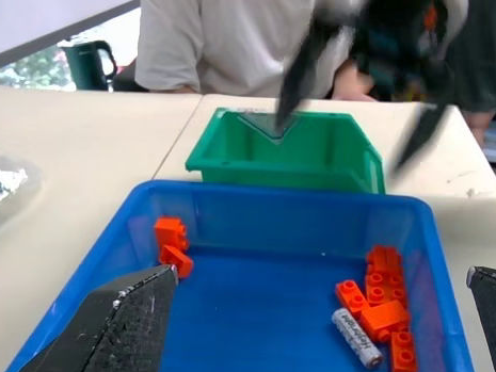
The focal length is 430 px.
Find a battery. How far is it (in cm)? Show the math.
Location: (353, 333)
Opposite edges: (336, 311), (377, 365)
Apparent size = √((377 - 336)² + (365 - 311)²) = 68 px
Actual size ≈ 4.6 cm
Distance from the camera = focal length × actual size / apparent size = 430 × 4.6 / 68 = 29.1 cm
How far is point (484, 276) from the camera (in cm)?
9.5
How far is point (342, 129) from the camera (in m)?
0.450
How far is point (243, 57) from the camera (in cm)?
84.6
